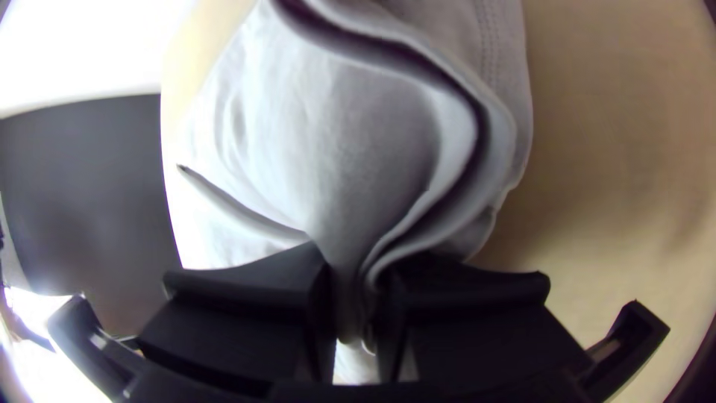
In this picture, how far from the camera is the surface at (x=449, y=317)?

1.4 in or so.

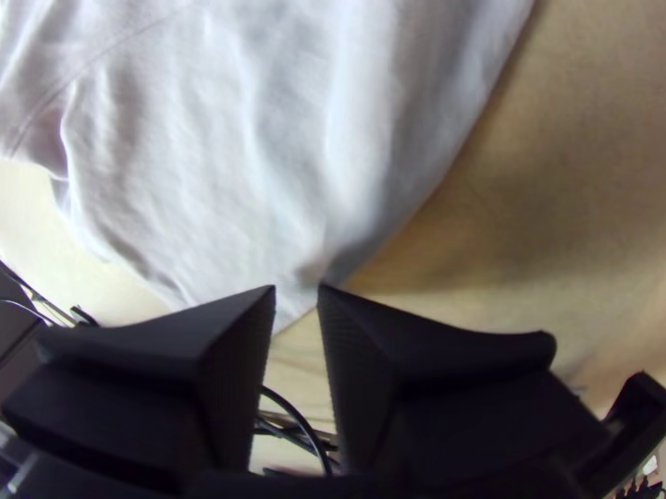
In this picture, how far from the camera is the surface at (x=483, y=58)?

2.4 in or so.

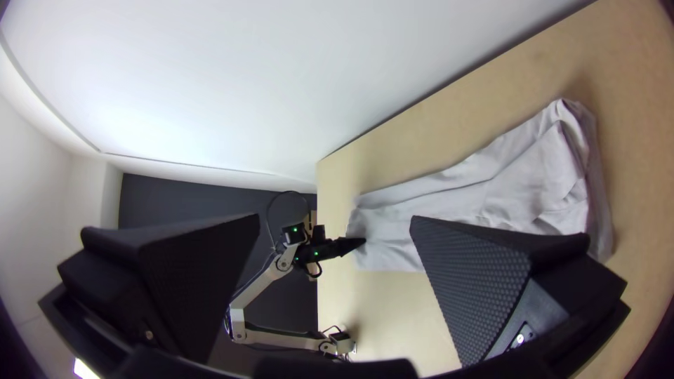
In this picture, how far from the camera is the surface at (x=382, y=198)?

23.5 in or so.

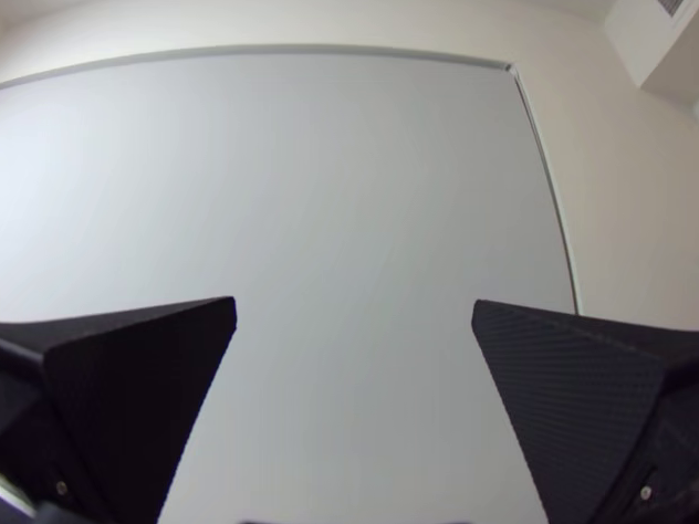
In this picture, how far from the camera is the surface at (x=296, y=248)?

28.6 in or so.

